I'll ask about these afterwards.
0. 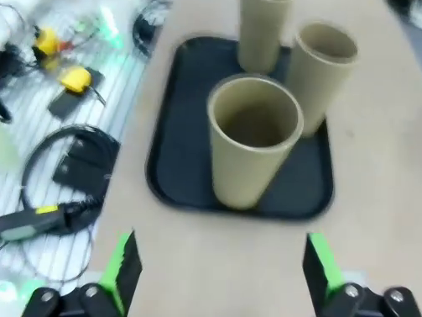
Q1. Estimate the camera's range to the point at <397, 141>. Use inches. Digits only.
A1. 18.4

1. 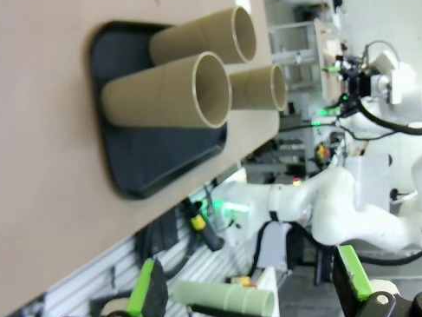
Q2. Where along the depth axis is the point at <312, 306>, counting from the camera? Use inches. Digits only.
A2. 138.8

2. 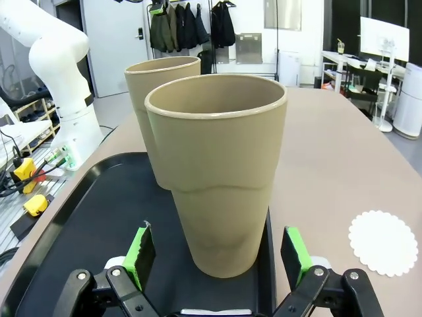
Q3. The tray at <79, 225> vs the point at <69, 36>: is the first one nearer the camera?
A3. Yes

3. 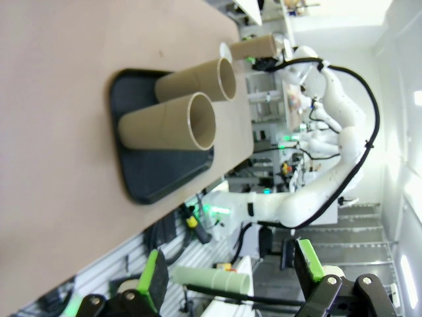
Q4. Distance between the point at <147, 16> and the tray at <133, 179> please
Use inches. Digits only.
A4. 14.2

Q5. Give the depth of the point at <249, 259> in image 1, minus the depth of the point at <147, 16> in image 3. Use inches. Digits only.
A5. 29.3

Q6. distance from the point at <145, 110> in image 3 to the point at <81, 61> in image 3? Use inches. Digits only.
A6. 5.5

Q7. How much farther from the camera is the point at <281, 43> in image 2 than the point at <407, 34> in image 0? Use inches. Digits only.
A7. 47.5

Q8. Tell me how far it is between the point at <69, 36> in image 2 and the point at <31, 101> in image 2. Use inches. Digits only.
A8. 9.3

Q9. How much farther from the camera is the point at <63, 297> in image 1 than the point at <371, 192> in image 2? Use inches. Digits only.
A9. 8.5

